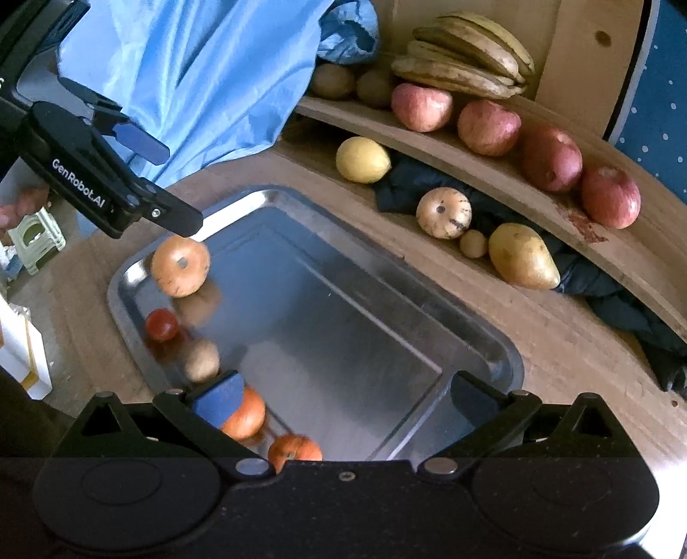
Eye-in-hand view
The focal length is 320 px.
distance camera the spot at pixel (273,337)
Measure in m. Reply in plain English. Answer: Relative to the camera, the spot at pixel (273,337) sits at a depth of 0.223 m.
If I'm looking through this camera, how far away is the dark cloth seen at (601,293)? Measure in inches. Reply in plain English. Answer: From the viewpoint of this photo, the dark cloth seen at (601,293) is 9.4 in away.
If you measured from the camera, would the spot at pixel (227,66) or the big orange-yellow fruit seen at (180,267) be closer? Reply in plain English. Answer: Comparing the spot at pixel (227,66) with the big orange-yellow fruit seen at (180,267), the nearer to the camera is the big orange-yellow fruit seen at (180,267).
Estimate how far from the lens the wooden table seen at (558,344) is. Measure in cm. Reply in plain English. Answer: The wooden table seen at (558,344) appears at a camera distance of 23.4 cm.
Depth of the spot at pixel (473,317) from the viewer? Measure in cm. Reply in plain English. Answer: The spot at pixel (473,317) appears at a camera distance of 22.8 cm.
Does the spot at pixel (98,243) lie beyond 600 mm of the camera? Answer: No.
